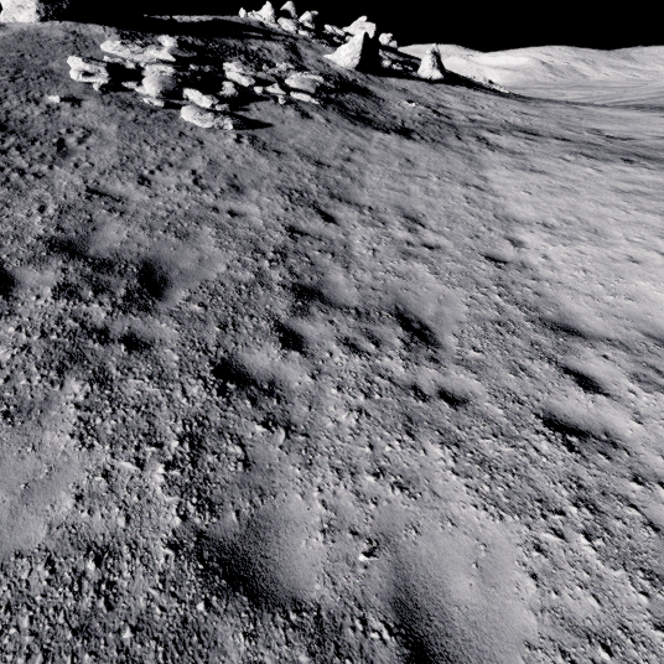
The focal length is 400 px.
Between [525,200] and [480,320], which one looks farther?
[525,200]

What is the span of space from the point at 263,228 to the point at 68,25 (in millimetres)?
16919

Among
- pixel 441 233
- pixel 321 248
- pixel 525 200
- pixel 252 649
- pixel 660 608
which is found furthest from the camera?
pixel 525 200

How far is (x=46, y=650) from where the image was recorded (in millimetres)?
2907

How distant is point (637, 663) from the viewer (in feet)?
10.1

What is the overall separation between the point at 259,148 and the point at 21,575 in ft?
36.2

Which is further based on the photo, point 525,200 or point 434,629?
point 525,200

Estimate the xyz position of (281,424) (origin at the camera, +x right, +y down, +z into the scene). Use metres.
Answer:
(-0.57, 1.05, 4.57)

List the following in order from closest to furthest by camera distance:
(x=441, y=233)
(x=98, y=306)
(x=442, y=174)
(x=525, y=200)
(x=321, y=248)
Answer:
(x=98, y=306), (x=321, y=248), (x=441, y=233), (x=525, y=200), (x=442, y=174)

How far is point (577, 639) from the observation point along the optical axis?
317 cm

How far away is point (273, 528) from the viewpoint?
370 centimetres

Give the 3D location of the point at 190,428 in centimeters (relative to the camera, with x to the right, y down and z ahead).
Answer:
(-154, 104, 439)

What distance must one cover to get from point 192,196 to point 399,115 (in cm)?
1229

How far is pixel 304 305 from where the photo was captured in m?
6.32

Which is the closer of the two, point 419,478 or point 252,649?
point 252,649

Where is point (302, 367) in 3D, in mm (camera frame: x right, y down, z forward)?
(-381, 461, 5293)

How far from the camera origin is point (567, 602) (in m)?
3.37

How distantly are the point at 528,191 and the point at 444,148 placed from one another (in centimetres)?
432

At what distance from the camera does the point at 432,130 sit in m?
15.8

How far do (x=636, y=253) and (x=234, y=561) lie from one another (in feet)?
30.2

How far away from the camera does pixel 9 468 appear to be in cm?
385

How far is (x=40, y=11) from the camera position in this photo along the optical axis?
16501 millimetres

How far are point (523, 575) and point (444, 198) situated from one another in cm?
885
